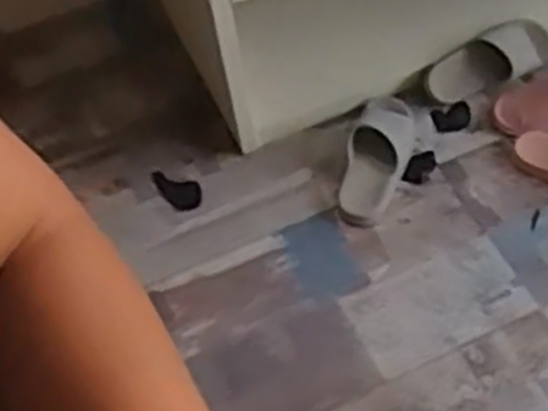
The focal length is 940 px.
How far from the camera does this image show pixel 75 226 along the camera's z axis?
401 mm

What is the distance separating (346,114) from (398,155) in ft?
0.372

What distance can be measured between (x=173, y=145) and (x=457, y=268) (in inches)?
20.68

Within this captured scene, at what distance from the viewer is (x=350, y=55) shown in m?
1.493

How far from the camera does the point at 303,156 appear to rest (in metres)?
1.589

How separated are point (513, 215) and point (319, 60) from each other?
0.397 meters

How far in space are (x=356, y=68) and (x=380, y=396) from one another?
0.523m

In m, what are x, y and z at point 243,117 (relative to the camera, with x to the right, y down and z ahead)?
(-0.047, -0.140, 1.536)

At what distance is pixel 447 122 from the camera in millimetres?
1596

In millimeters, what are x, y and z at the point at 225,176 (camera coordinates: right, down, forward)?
(-78, -48, 1587)

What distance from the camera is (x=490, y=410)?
1320mm

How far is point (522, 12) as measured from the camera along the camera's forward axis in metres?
1.639

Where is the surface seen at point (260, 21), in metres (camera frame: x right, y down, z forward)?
(-0.017, -0.260, 1.364)

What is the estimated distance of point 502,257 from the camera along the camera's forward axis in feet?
4.769

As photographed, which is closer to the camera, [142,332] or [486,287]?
[142,332]

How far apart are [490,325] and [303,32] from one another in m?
0.518

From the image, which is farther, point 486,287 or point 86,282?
point 486,287

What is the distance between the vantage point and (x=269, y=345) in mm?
1409

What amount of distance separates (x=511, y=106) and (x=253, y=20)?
484 millimetres

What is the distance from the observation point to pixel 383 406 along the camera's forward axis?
1.337 metres
